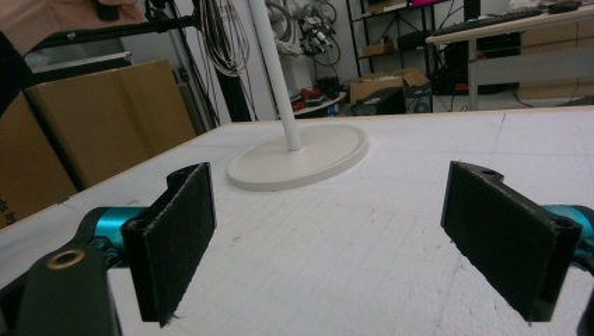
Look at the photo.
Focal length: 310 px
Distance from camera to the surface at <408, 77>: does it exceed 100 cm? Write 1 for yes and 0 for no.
1
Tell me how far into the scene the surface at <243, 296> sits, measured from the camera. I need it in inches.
I'd estimate 8.6 in.
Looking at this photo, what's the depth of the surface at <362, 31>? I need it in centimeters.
About 325.9 cm.
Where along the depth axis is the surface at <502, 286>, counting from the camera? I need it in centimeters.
Around 7.8 cm.
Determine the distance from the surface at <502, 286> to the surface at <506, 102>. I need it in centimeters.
I'd say 264.5 cm.
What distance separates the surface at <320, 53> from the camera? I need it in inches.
I'd say 138.1 in.
